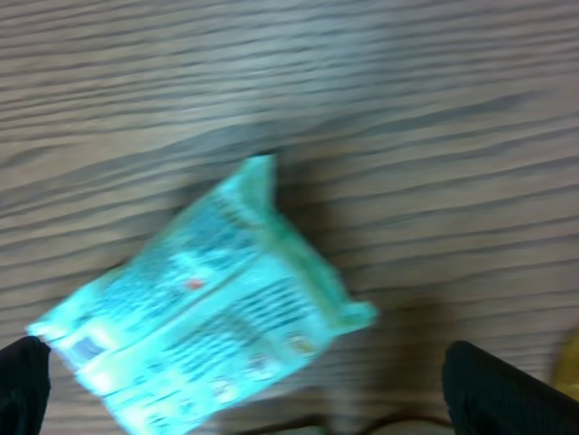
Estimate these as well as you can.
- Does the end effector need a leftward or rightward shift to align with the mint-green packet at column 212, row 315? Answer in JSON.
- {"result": "left"}
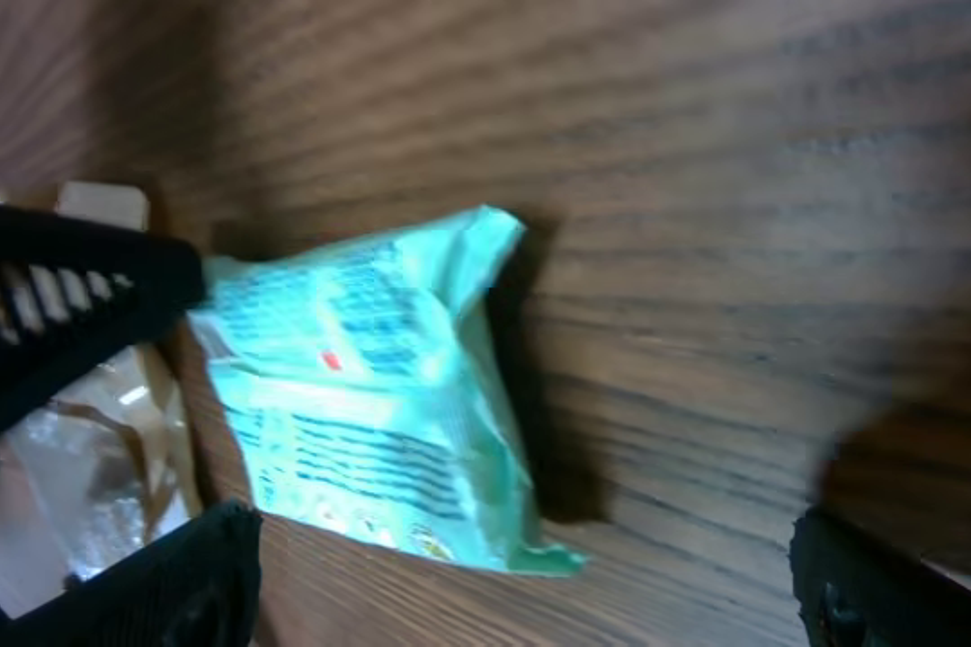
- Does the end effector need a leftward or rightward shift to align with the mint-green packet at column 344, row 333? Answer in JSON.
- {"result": "left"}
